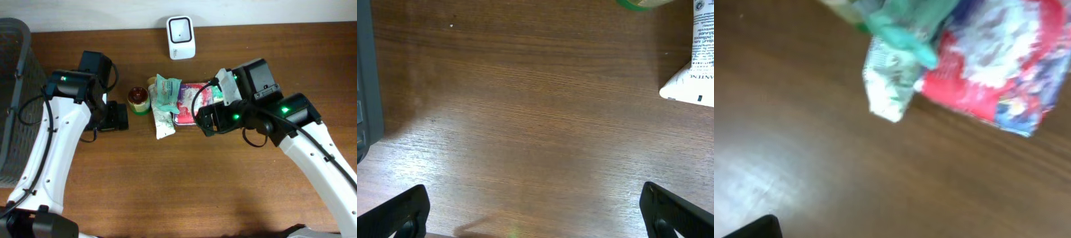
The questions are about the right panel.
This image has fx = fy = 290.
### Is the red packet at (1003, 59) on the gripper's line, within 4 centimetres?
no

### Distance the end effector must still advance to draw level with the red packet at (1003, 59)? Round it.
18 centimetres

